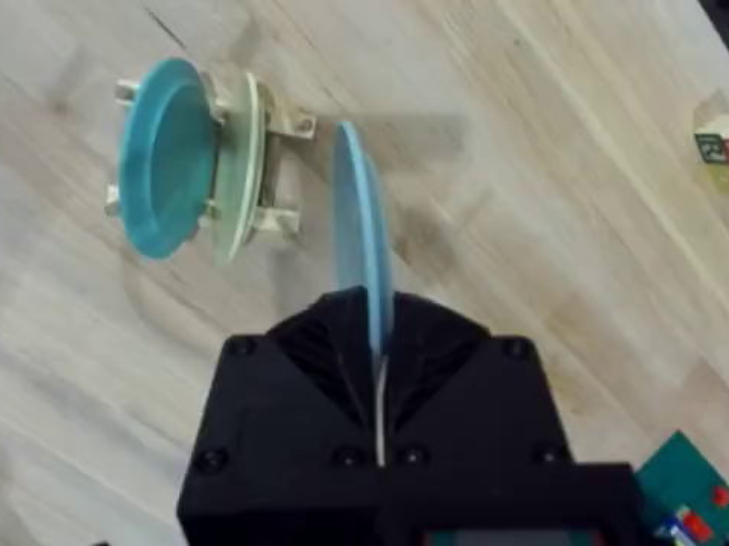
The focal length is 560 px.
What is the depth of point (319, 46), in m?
0.383
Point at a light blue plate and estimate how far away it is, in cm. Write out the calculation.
Position in the image: (166, 167)
Edges: (154, 256), (182, 59)
Apparent size = √((182 − 154)² + (256 − 59)²) = 199 px
Real size ≈ 10.8 cm
Distance = focal length × real size ÷ apparent size = 560 × 10.8 ÷ 199 = 30.4 cm
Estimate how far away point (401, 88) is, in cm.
40.4
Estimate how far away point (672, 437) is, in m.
0.548
